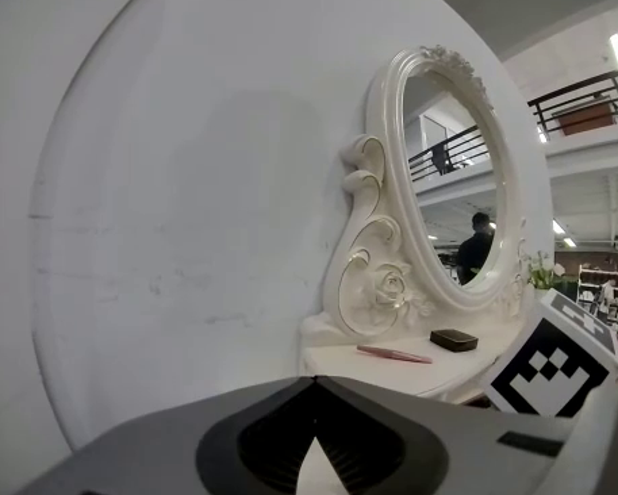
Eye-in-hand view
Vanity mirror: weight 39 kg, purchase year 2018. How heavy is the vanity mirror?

The vanity mirror weighs 39 kg.

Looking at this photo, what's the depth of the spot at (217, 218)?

10.9 inches

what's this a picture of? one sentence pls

It's a wrist or gripper camera view of a white vanity with an ornate oval mirror in a large indoor space.

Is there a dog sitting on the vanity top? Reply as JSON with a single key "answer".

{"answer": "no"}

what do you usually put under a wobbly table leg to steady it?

A folded piece of cardboard

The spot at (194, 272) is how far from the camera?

10.4 inches

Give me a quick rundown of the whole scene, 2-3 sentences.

A white vanity with an oval mirror in an ornate carved frame stands against a plain pale wall, with a pinkish pen-like item and a small dark box on its top. The mirror reflects someone in dark clothing and an upper level with a dark railing. A dark gripper fills the bottom of the view, with a black-and-white fiducial marker at the right and a large indoor space behind.

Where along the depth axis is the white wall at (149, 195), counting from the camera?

9.9 inches

